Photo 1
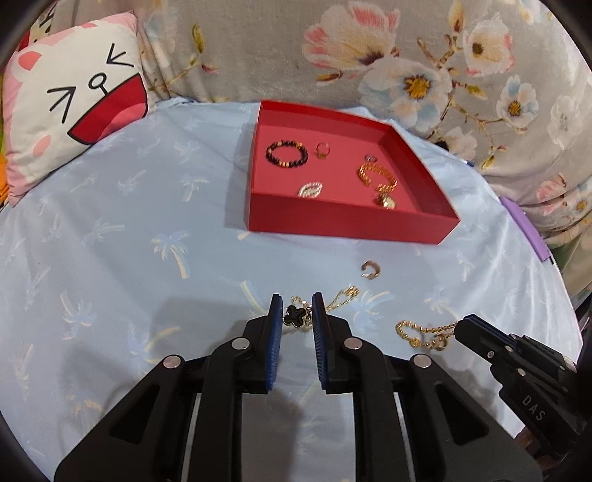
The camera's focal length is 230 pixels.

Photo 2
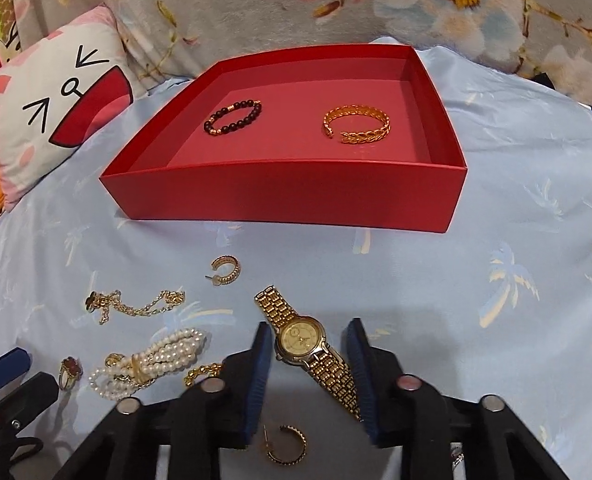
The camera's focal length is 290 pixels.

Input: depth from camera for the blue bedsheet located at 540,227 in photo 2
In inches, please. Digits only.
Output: 5.7
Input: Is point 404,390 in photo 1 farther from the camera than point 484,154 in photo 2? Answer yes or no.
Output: No
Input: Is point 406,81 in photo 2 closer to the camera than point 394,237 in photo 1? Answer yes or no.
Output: No
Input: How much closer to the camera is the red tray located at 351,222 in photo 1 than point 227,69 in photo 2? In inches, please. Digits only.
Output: 4.5
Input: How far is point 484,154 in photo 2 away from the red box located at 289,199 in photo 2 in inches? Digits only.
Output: 6.8
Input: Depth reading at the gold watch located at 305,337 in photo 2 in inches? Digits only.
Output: 4.8
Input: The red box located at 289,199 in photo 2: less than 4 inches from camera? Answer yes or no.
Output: No
